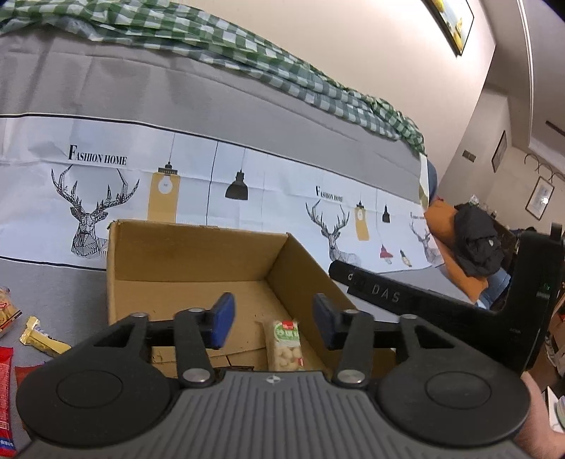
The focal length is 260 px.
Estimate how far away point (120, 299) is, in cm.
29.6
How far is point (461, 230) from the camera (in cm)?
103.0
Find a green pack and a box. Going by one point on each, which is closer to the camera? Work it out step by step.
Green pack: at (286, 344), depth ≈ 32.3 cm
Box: at (198, 254), depth ≈ 36.3 cm
Depths: 32.3 < 36.3
Answer: green pack
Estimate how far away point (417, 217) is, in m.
1.099
